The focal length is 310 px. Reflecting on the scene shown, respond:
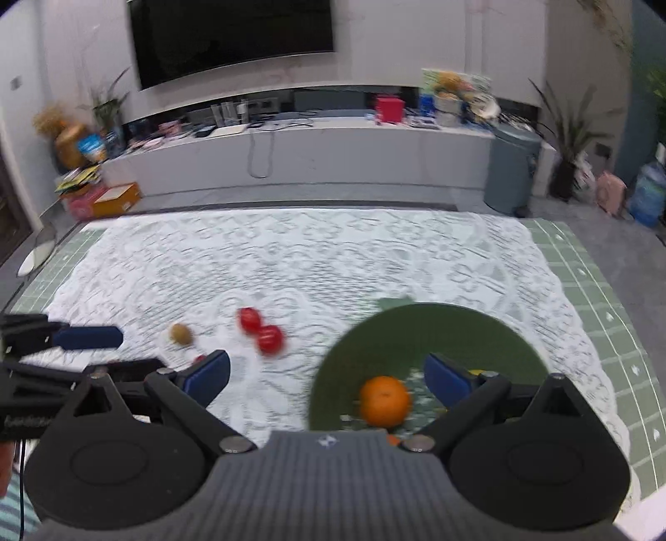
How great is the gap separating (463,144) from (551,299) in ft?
4.18

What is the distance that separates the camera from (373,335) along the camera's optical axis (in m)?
0.27

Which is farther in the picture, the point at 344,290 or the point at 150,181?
the point at 150,181

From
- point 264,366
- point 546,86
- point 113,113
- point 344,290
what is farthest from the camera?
point 113,113

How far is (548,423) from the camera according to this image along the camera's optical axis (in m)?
0.05

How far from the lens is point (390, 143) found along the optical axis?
1.43 meters

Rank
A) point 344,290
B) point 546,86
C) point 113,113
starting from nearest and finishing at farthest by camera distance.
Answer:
point 344,290, point 546,86, point 113,113

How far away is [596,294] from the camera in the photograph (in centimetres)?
35.7

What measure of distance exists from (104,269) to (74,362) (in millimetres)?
221

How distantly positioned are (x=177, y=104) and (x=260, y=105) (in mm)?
577

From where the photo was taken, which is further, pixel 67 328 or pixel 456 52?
pixel 456 52

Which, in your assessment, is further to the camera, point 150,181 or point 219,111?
point 150,181

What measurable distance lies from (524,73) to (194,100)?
1969 millimetres

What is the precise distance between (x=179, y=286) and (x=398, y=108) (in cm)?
144.5

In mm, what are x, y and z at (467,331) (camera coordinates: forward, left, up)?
(263, -127, -47)

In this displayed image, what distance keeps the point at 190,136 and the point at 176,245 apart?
145.5 centimetres

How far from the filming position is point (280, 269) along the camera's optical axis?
1.467ft

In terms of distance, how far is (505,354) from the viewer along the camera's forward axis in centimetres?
23.9

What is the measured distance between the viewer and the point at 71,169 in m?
1.61

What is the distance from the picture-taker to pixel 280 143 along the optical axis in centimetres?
148.0

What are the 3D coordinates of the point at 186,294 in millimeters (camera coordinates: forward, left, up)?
(420, 206, -21)

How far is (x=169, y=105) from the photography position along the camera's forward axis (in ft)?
5.21

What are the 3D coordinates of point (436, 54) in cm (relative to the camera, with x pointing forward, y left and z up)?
(126.8, -57.3, 120.2)
